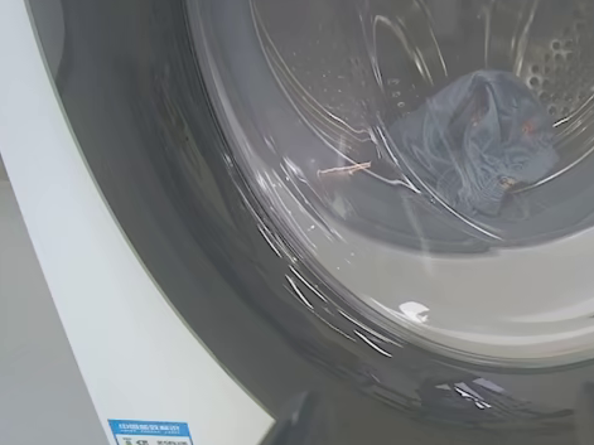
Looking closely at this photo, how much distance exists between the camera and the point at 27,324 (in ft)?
3.119

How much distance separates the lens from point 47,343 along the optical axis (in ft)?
2.966

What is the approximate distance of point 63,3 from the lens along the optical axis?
37.8cm

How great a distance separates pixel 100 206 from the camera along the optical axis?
46.5 cm

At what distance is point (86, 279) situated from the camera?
498mm

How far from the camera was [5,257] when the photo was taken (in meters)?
1.117

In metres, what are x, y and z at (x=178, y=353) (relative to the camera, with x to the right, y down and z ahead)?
(-0.090, 0.104, 0.518)

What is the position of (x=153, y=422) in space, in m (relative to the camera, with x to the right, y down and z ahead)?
(-0.121, 0.172, 0.557)

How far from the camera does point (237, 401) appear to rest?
531mm

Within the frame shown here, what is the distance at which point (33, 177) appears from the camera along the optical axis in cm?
46.6

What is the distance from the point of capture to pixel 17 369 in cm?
86.1
